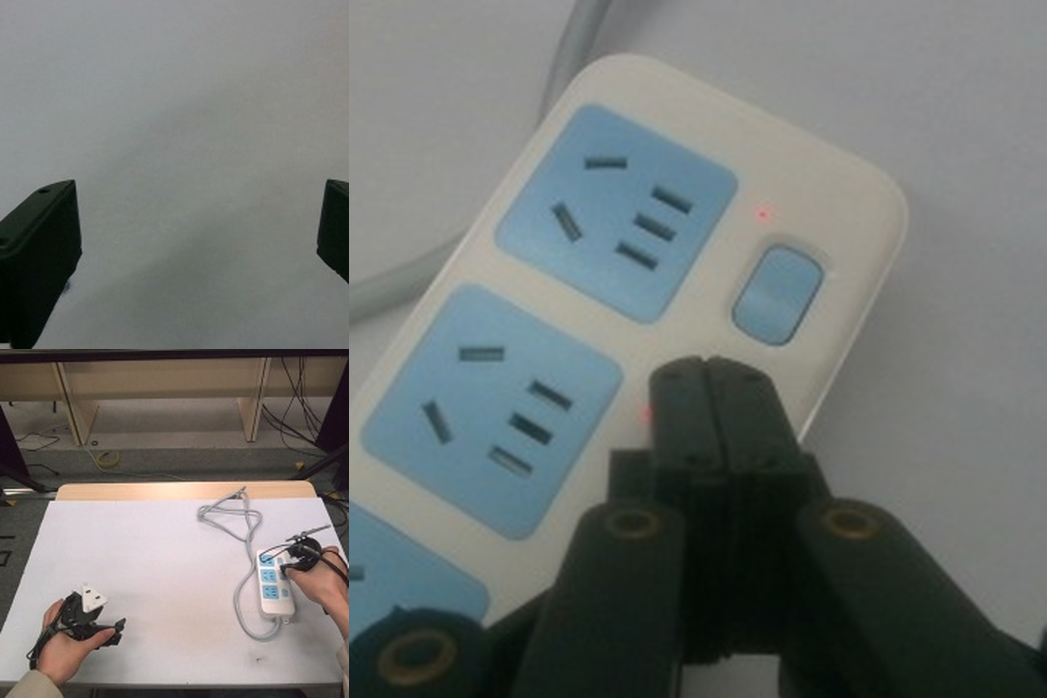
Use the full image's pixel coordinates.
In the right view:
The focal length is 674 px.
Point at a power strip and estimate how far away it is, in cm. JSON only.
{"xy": [452, 304], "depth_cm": 11.7}
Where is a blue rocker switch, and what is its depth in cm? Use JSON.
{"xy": [776, 288], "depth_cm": 11.7}
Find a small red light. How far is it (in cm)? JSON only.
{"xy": [761, 215], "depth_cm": 12.1}
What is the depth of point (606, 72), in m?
0.129
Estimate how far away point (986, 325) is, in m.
0.146
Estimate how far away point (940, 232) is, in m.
0.151
